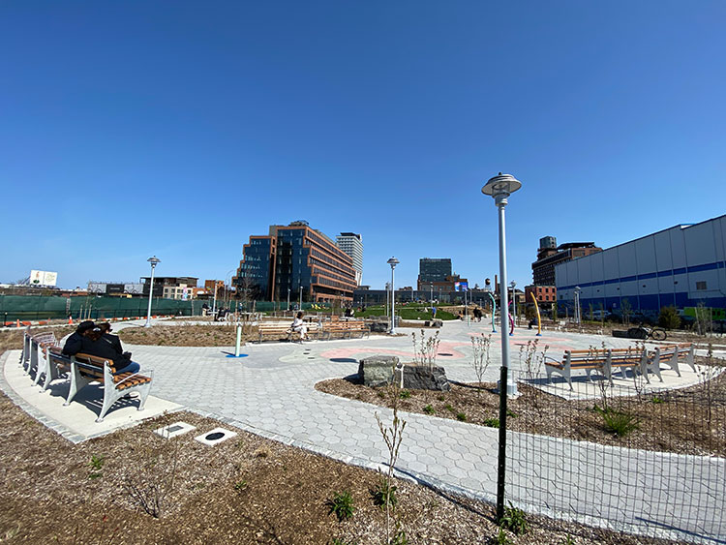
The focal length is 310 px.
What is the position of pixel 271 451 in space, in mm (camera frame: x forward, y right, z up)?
(3654, -1091, -2136)

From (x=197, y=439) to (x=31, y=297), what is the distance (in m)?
33.4

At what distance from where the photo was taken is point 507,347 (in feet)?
17.0

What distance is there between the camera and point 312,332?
14938mm

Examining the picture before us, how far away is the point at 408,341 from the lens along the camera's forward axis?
51.9 feet

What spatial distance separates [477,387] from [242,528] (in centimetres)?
558

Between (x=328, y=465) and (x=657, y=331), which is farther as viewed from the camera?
(x=657, y=331)

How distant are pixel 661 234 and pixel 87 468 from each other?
60.8 m

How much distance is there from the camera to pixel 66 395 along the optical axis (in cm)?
574

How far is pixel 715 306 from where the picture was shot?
1415 inches

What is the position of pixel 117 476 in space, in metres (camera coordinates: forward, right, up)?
(3.12, -2.50, -2.08)

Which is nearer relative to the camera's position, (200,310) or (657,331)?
(657,331)

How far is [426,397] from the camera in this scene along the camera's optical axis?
5.93 meters

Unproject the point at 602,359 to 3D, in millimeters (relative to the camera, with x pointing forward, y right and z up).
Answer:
(6852, 5357, -1948)

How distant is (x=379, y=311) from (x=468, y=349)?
42.5 m

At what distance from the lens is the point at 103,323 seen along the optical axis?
5.42m

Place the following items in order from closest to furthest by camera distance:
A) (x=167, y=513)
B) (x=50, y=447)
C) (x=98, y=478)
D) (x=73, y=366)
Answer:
(x=167, y=513) < (x=98, y=478) < (x=50, y=447) < (x=73, y=366)

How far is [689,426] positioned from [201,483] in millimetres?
6803

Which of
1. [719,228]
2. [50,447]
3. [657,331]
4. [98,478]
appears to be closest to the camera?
[98,478]

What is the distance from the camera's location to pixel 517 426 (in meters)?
4.61

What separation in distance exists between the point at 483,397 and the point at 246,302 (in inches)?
1627

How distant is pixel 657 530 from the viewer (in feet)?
8.27

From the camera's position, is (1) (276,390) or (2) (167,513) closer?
(2) (167,513)
